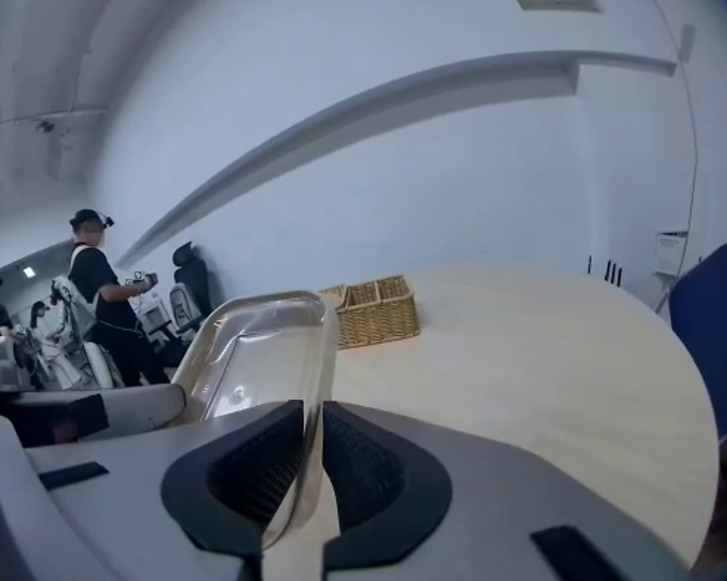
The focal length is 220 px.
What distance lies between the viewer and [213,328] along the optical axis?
134 mm

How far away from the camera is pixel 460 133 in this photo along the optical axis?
0.88m

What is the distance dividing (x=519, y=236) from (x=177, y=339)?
2.56 metres

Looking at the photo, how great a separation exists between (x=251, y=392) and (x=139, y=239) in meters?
2.78

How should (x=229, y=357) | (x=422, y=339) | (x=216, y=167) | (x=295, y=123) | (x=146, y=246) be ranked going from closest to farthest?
1. (x=229, y=357)
2. (x=422, y=339)
3. (x=295, y=123)
4. (x=216, y=167)
5. (x=146, y=246)

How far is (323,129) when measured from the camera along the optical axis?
1.00 m

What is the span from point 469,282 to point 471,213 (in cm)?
58.4

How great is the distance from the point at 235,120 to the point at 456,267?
1345 mm

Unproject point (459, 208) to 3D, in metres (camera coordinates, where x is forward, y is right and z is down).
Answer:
(1.023, 0.469, -0.386)

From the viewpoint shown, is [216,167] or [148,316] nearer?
[216,167]

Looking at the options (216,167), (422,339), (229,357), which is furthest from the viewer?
(216,167)

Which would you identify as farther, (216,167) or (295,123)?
(216,167)

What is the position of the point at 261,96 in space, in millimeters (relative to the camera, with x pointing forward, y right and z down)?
(840, -478, -1011)

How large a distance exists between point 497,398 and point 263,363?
0.29 m

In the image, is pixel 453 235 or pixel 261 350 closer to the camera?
pixel 261 350

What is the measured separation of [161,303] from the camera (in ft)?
6.80

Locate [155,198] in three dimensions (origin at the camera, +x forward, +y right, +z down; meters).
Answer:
(1.308, -1.749, -0.813)

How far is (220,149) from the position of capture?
39.98 inches

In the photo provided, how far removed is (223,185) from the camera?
127.5cm

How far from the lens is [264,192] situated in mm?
1232

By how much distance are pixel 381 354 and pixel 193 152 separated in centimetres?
166.7

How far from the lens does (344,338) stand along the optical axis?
44.1 centimetres

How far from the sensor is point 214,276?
1676 millimetres
